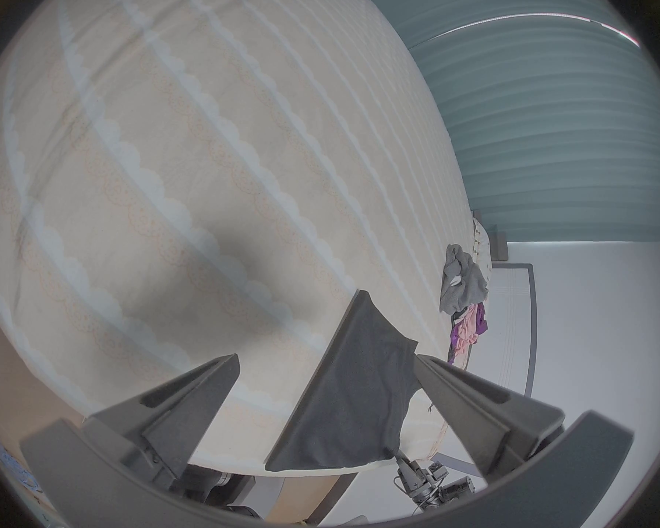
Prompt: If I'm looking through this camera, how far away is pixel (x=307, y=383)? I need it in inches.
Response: 7.2 inches

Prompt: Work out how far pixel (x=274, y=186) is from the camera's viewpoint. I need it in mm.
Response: 162 millimetres

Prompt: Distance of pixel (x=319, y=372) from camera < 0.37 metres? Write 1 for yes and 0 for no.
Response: 1

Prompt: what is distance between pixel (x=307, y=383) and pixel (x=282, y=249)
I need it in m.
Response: 0.143 metres

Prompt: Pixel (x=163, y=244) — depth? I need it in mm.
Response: 102 millimetres

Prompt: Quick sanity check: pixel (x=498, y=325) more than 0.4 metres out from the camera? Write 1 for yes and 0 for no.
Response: 1

